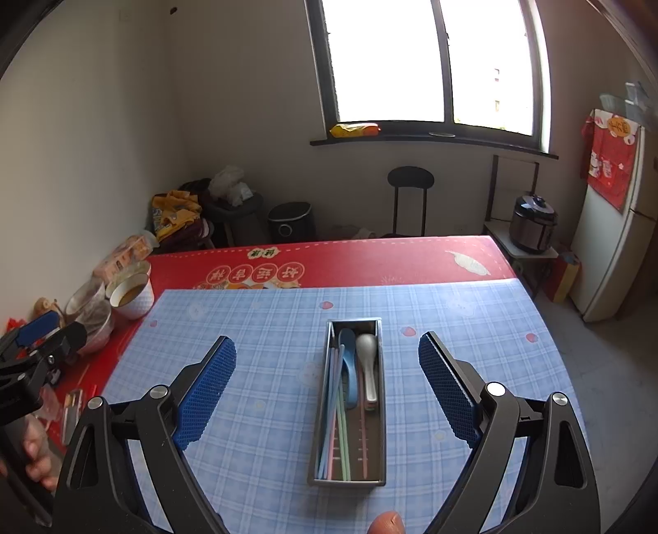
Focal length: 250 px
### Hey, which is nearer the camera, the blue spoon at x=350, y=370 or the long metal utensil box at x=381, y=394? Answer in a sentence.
In this photo, of the blue spoon at x=350, y=370 and the long metal utensil box at x=381, y=394, the one closer to the camera is the long metal utensil box.

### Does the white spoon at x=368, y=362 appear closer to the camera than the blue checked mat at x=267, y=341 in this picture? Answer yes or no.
Yes

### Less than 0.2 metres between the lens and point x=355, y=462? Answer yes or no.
No

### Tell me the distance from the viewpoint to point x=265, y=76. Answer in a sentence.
The estimated depth of point x=265, y=76 from the camera is 99.6 centimetres.

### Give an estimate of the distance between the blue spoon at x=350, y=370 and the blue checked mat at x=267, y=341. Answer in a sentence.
distance from the blue spoon at x=350, y=370 to the blue checked mat at x=267, y=341 is roughly 17.8 centimetres

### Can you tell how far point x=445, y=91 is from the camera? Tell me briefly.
The distance between the lens and point x=445, y=91 is 103.5 centimetres.

